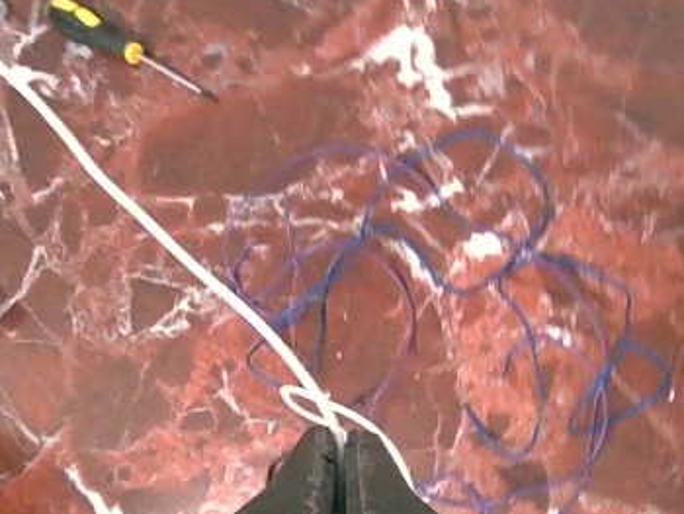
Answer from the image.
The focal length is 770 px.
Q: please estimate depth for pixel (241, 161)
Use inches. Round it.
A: Estimated at 20 in.
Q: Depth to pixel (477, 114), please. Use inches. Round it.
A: 17 in, roughly.
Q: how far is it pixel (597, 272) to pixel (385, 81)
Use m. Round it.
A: ~0.17 m
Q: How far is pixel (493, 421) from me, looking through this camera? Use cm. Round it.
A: Estimated at 40 cm.
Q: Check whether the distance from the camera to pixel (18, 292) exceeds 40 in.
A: No
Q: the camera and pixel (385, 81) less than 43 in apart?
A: Yes
